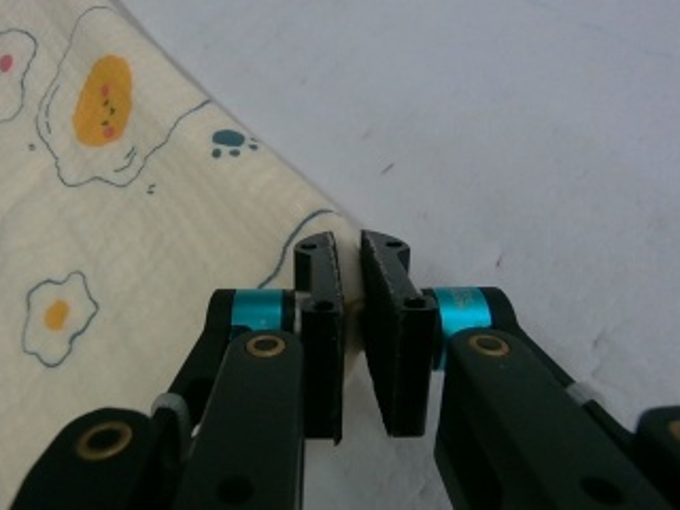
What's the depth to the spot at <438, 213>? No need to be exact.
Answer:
about 0.13 metres
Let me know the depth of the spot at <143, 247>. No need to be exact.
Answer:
about 0.15 metres
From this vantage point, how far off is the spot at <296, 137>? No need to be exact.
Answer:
about 0.15 metres
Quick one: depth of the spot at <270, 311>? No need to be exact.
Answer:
about 0.08 metres
